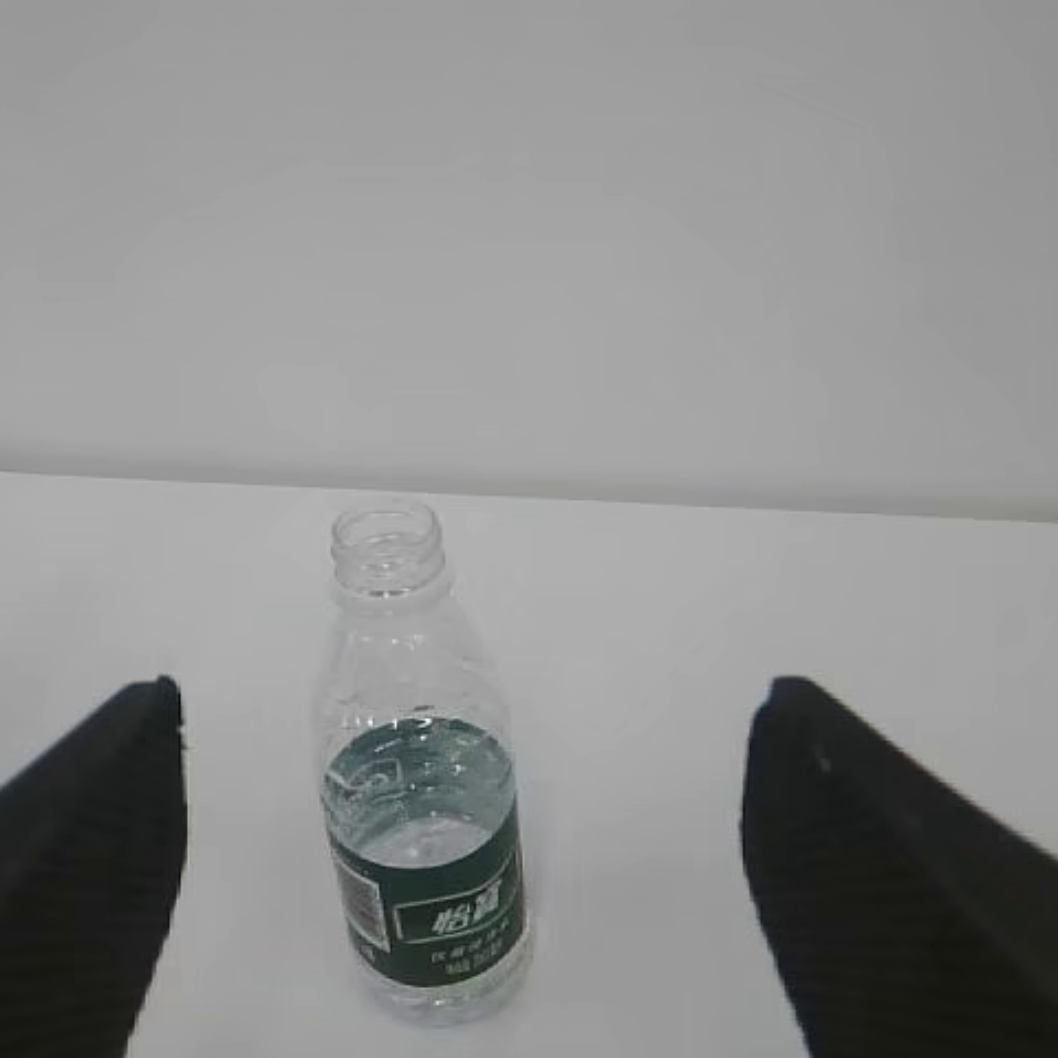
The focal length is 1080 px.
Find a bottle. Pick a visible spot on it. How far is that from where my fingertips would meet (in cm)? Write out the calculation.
Where the fingertips would meet: at (457, 716), depth ~ 12.1 cm
Bottle: at (419, 772), depth ~ 29.8 cm
Forward = object depth - fingertip depth = 29.8 - 12.1 = 17.7 cm
Right of the fingertips ~ -1.2 cm
Down from the fingertips ~ 5.3 cm
Total distance = sqrt(forward**2 + right**2 + down**2) = sqrt(17.7**2 + (-1.2)**2 + 5.3**2) = 18.5 cm
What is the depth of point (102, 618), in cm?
54.7
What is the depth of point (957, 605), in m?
0.51
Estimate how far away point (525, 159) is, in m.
0.53
